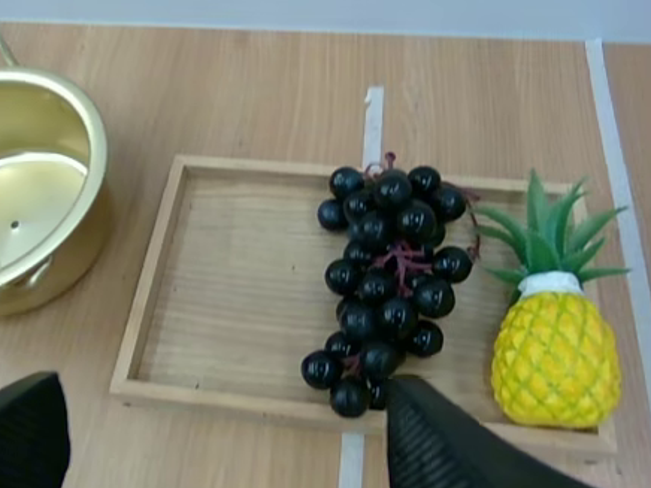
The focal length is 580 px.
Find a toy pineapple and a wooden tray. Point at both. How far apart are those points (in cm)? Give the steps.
Toy pineapple: at (554, 369), depth ≈ 26.3 cm
Wooden tray: at (233, 303), depth ≈ 35.0 cm
Difference in the image plane ≈ 15.7 cm
Depth difference = 35.0 − 26.3 = 8.7 cm
Straight-line distance = √(difference in the image plane² + depth difference²) = √(15.7² + 8.7²) = 17.9 cm
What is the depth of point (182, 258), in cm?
36.6
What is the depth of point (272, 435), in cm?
31.9
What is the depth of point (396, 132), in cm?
41.5
